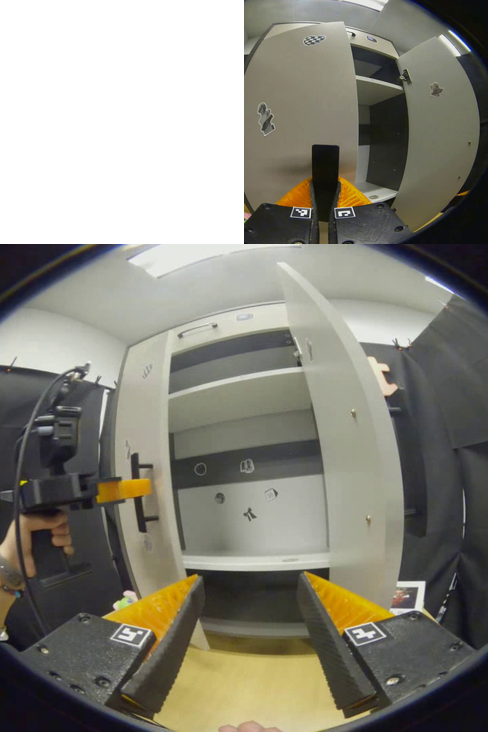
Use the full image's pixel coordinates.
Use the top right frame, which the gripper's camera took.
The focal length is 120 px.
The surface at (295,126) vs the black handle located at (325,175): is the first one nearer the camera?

no

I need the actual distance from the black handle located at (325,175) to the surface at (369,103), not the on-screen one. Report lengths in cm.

46.7 cm

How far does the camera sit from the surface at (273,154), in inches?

5.5 in

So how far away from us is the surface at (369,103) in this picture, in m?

0.541 m

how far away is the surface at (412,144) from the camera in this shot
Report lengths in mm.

344 mm

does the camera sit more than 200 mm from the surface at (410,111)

yes

